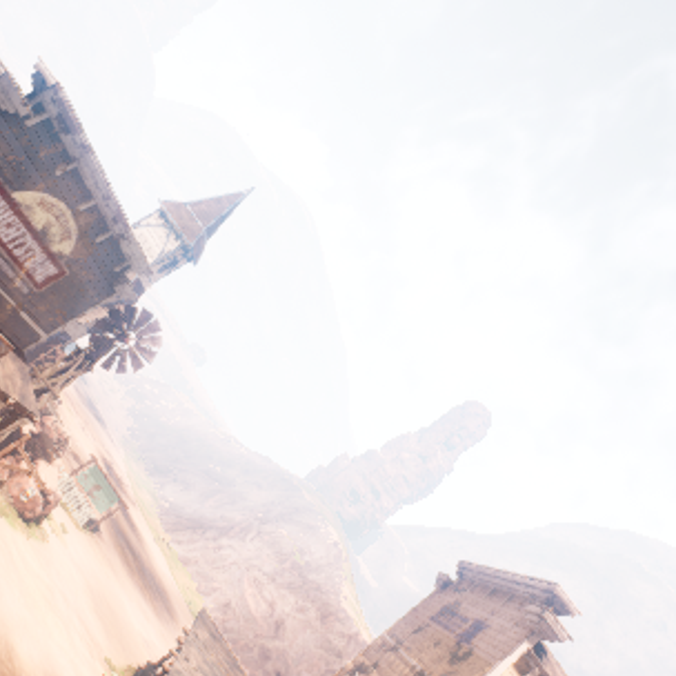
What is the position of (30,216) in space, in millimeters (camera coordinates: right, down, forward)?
(-7886, -3165, 17572)

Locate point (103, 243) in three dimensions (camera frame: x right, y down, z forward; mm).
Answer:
(-6931, -2869, 20392)

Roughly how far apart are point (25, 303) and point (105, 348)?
6.88 metres

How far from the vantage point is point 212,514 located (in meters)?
72.7

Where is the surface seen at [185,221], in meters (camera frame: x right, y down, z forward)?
(-10.42, -8.12, 47.06)

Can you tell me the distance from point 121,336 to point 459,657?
16.3 metres

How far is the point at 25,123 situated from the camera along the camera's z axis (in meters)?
15.0

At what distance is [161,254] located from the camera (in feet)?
152

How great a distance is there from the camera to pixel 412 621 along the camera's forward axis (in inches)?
1043

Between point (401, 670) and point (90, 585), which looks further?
point (90, 585)

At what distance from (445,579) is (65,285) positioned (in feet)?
56.3

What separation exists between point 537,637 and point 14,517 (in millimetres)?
19457

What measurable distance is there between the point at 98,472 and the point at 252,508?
42.3 meters

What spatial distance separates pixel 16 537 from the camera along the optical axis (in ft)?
86.6

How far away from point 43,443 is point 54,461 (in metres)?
0.88

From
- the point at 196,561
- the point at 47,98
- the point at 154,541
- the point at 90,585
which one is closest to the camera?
the point at 47,98

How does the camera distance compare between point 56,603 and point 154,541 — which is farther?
point 154,541

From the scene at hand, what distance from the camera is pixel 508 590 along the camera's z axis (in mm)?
22228

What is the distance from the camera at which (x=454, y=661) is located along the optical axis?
2038 cm

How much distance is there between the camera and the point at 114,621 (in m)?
32.3

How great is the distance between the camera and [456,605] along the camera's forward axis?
2468 cm

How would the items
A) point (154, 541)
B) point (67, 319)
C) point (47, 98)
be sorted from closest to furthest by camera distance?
point (47, 98) < point (67, 319) < point (154, 541)

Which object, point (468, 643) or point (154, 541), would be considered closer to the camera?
point (468, 643)
